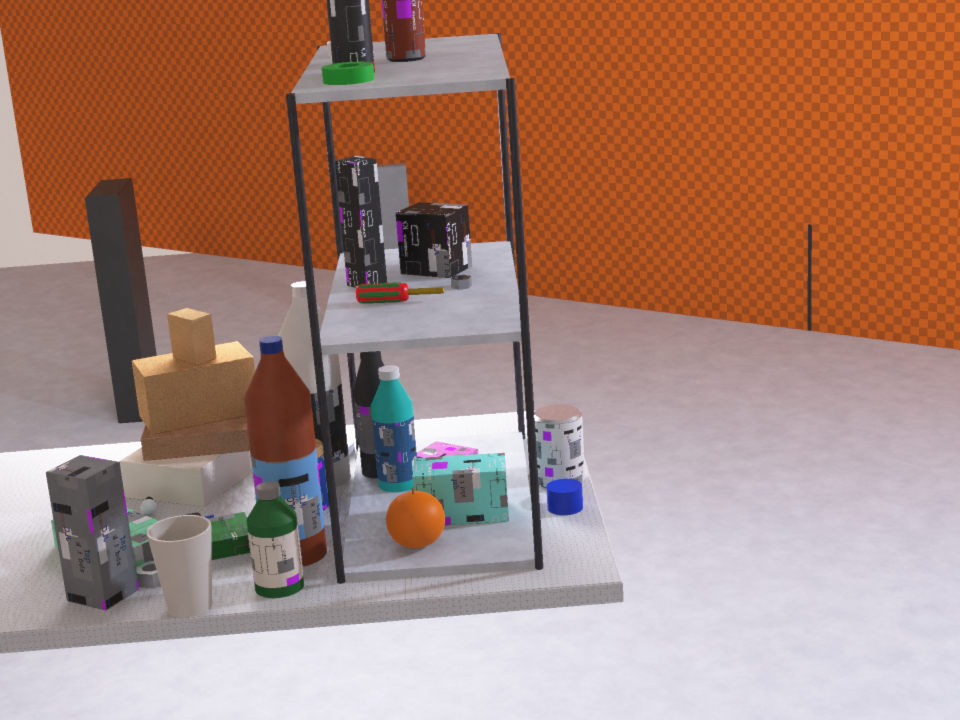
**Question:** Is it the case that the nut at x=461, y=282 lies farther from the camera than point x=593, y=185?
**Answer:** No

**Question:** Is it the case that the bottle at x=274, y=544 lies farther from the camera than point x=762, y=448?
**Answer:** No

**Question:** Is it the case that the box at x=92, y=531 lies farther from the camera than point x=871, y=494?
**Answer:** No

